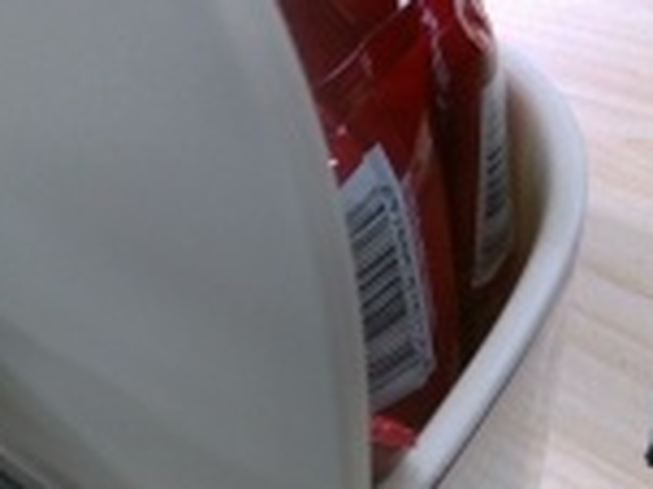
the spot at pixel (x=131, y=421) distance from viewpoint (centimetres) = 8
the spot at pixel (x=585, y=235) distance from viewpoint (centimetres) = 28
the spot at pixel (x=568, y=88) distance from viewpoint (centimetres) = 32
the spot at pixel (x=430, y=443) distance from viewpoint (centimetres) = 9
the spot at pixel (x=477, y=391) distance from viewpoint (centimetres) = 9
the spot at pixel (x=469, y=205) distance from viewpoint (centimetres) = 11
